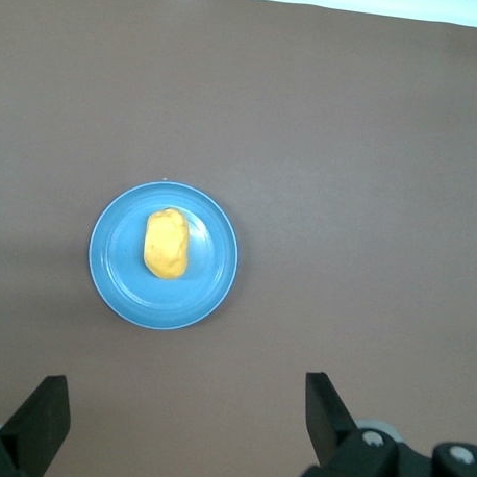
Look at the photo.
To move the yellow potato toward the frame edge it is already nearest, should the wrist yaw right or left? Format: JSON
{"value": "right"}
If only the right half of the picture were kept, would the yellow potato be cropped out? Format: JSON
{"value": "yes"}
